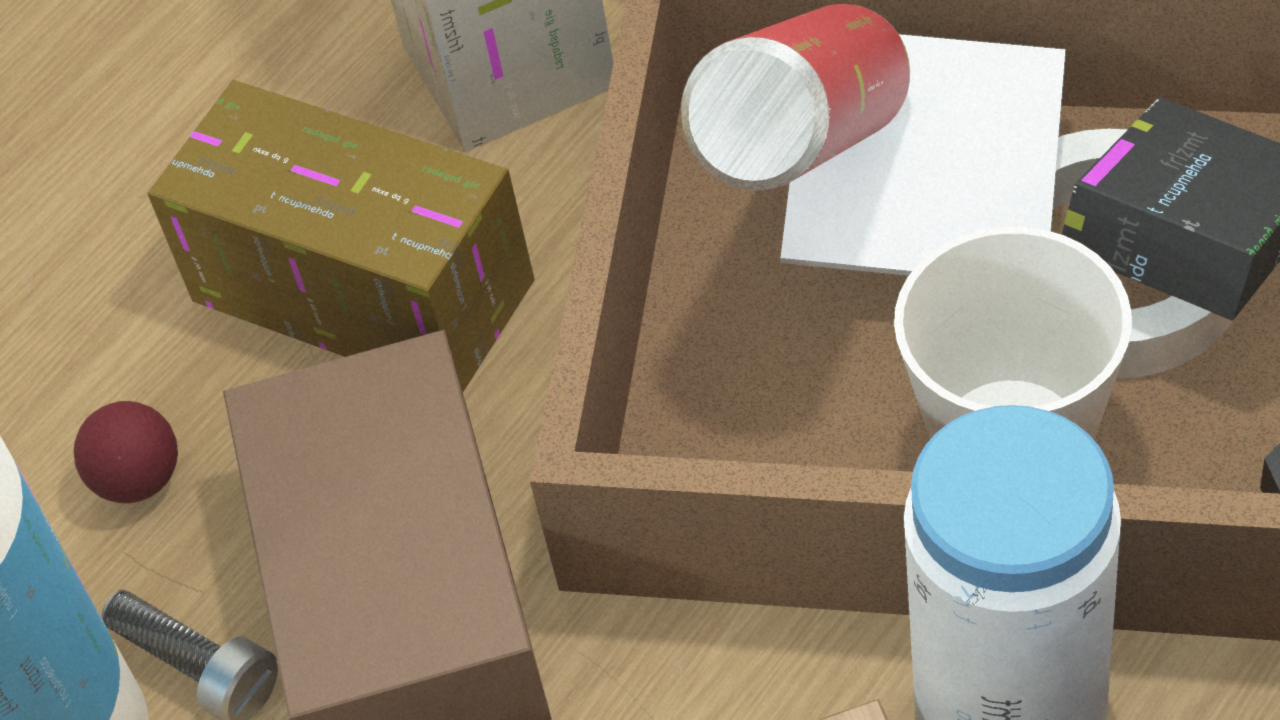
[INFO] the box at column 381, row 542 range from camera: 0.932 m
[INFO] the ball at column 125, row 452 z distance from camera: 0.990 m
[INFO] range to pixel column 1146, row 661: 0.929 m
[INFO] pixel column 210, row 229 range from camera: 1.017 m
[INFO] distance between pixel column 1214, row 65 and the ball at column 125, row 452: 0.458 m
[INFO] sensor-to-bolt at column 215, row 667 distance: 0.937 m
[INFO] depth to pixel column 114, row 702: 0.919 m
